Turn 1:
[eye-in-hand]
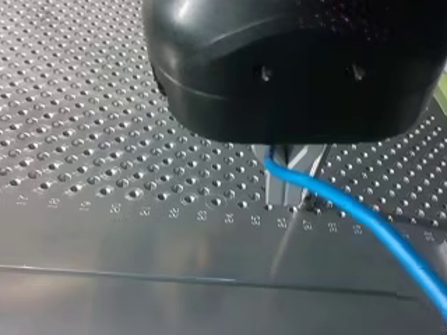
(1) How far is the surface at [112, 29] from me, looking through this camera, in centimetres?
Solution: 49.5 centimetres
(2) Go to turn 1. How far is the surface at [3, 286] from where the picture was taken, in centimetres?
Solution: 24.6 centimetres
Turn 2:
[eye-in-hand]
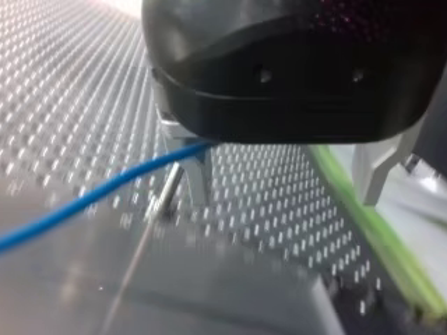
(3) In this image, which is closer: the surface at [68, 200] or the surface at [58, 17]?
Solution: The surface at [68, 200]
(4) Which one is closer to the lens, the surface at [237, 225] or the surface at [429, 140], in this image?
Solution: The surface at [237, 225]
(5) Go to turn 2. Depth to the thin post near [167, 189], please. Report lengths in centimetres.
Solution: 26.8 centimetres
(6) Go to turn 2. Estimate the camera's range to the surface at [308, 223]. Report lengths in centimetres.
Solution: 34.9 centimetres
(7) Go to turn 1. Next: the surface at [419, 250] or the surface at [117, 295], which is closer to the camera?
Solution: The surface at [117, 295]
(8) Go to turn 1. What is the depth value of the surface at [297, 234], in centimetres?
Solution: 30.5 centimetres
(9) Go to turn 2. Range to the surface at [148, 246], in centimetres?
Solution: 23.6 centimetres
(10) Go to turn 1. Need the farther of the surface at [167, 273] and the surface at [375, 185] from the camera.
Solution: The surface at [375, 185]
